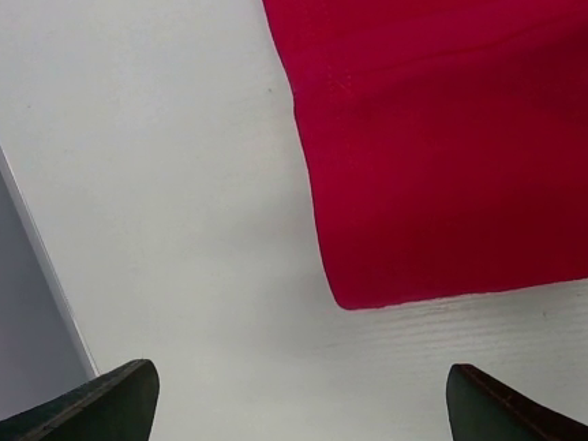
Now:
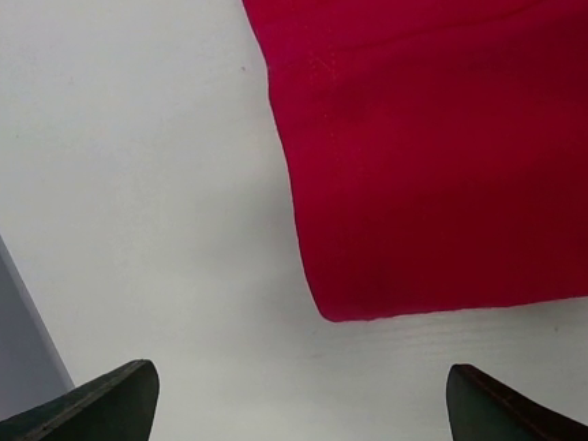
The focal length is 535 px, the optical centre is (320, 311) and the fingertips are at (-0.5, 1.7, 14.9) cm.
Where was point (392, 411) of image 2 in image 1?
[399, 398]
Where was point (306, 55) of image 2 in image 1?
[326, 79]
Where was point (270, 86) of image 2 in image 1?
[295, 106]
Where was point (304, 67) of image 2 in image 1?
[325, 89]
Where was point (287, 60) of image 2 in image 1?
[309, 83]
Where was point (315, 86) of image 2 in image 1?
[334, 105]
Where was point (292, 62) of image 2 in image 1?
[314, 84]
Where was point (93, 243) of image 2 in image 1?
[127, 246]
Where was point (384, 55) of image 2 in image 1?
[392, 78]
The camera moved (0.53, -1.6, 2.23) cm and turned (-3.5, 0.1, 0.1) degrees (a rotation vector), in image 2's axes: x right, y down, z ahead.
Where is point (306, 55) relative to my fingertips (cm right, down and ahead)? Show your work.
Same point in image 1: (326, 79)
Lens distortion: small
Without the rotation = (326, 79) rotated by (3.5, -0.1, -0.1) degrees = (325, 39)
Disparity in x = 325 - 306 = 19 px
Pixels from centre = 325 - 320 = 5 px
Depth = (focal length · move right - pixels from centre · move ahead) / disparity = (535 · 0.53 - 5 · 2.23) / 19 = (283.55 - 11.15) / 19 = 272.4 / 19 = 14.3 cm
Right of the camera = (x - centre x) · depth / focal length = (306 - 320) · 14.3 / 535 = -0.4 cm
Down from the camera = (y - centre y) · depth / focal length = (55 - 311) · 14.3 / 535 = -6.8 cm
From the fingertips = (right, down, depth) - fingertips = (-0.4, -6.8, 14.3) - (-0.5, 1.7, 14.9) = (0.1, -8.5, -0.6) cm
If I closed now, would that point be between the fingertips? no
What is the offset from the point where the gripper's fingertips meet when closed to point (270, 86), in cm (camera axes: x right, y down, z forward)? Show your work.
Same point in image 1: (295, 106)
Lens distortion: small
Without the rotation = (295, 106) rotated by (3.5, -0.1, -0.1) degrees = (293, 68)
Disparity in x = 293 - 270 = 23 px
Pixels from centre = 293 - 320 = -27 px
Depth = (focal length · move right - pixels from centre · move ahead) / disparity = (535 · 0.53 - (-27) · 2.23) / 23 = (283.55 - (-60.21)) / 23 = 343.76 / 23 = 14.9 cm
Right of the camera = (x - centre x) · depth / focal length = (270 - 320) · 14.9 / 535 = -1.4 cm
Down from the camera = (y - centre y) · depth / focal length = (86 - 311) · 14.9 / 535 = -6.3 cm
From the fingertips = (right, down, depth) - fingertips = (-1.4, -6.3, 14.9) - (-0.5, 1.7, 14.9) = (-0.9, -8.0, 0.0) cm
If I closed now, would that point be between the fingertips? no
